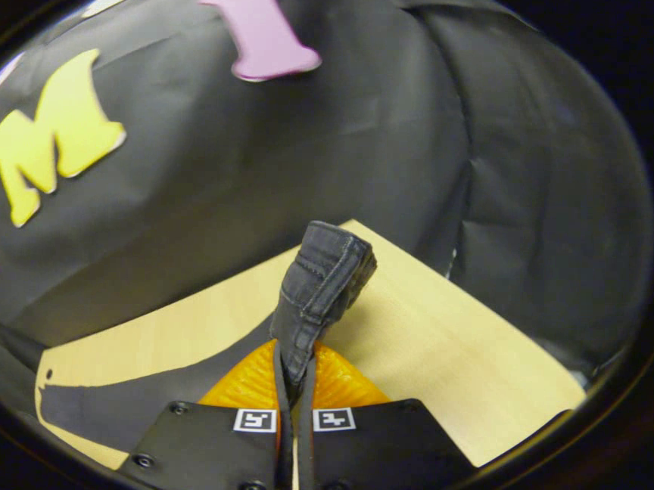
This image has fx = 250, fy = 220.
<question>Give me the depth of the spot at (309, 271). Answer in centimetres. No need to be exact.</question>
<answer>13 centimetres</answer>
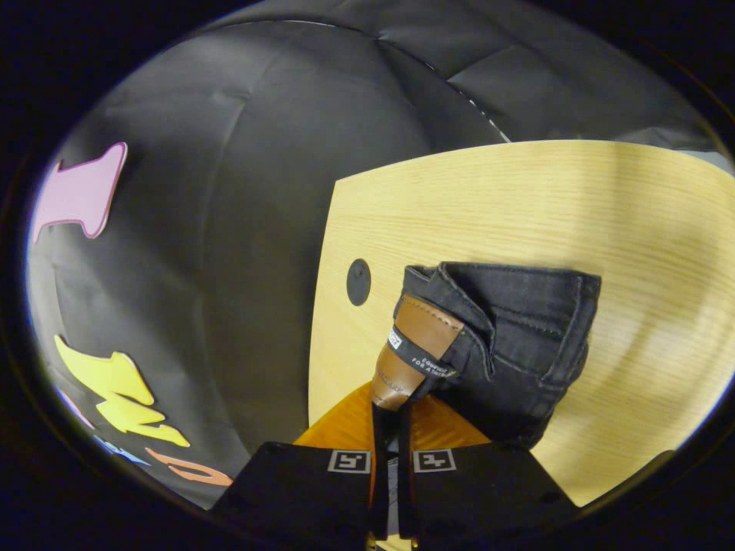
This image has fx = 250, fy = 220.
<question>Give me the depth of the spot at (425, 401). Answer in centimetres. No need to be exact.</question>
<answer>11 centimetres</answer>
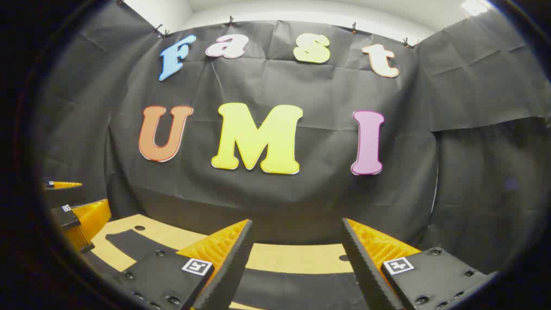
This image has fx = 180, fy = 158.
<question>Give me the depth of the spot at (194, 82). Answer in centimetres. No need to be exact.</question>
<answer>73 centimetres</answer>
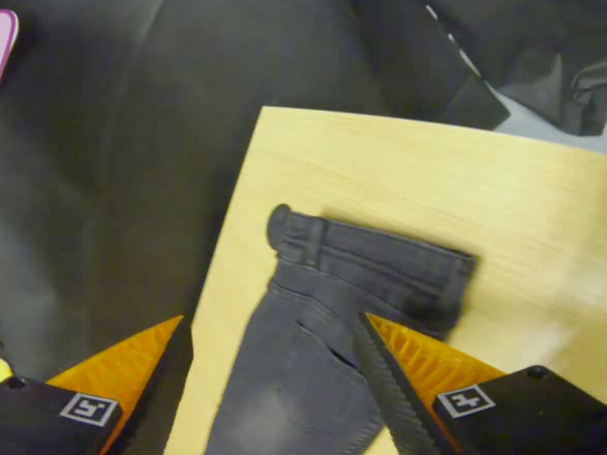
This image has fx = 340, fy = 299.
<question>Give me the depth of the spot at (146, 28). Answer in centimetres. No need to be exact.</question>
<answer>32 centimetres</answer>
